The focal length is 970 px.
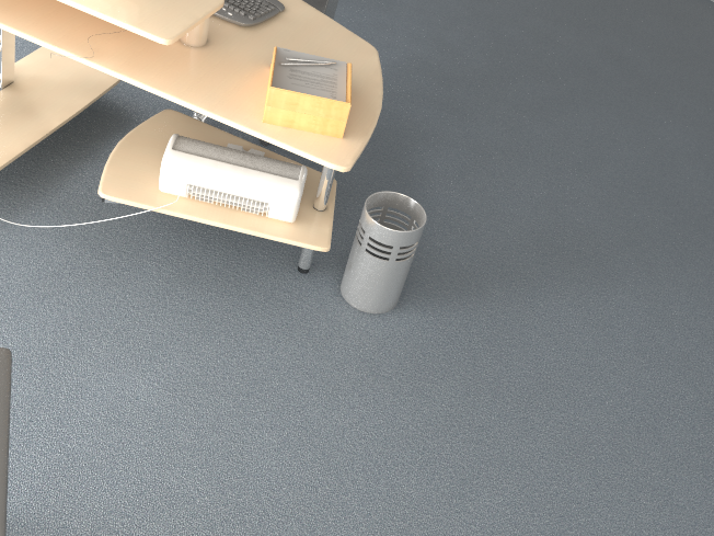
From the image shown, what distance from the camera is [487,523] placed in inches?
109

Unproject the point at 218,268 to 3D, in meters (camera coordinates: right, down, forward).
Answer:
(-0.46, 0.00, 3.31)

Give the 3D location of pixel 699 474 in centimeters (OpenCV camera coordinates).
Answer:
(111, 67, 309)

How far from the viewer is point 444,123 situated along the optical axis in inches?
171

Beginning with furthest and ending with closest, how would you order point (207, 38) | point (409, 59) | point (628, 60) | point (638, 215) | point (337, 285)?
1. point (628, 60)
2. point (409, 59)
3. point (638, 215)
4. point (337, 285)
5. point (207, 38)

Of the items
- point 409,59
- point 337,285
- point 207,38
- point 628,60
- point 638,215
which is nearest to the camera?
point 207,38

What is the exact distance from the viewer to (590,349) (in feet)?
11.2

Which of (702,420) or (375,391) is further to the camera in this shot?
(702,420)

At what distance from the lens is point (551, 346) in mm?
3389

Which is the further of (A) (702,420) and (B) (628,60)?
(B) (628,60)

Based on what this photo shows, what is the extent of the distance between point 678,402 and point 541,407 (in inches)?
21.2

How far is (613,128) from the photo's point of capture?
4698 millimetres

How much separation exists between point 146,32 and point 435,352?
1.37m

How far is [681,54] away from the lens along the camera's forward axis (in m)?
5.59

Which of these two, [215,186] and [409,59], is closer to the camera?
[215,186]

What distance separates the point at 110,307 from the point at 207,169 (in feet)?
1.72

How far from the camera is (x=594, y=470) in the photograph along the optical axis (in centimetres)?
300

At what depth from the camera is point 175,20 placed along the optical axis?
106 inches

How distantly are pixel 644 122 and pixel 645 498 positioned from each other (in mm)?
2431

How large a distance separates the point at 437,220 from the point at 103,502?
1751mm

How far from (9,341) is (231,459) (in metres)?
0.74

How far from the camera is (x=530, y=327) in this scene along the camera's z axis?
3.44 meters

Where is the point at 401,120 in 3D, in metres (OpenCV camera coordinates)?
(0.20, -0.66, 4.29)
